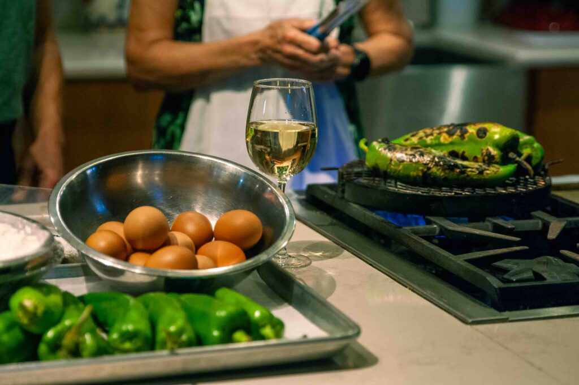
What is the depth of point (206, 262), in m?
1.679
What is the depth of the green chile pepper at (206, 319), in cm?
155.0
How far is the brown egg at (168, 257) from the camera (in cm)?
164.7
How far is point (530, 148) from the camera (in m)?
2.045
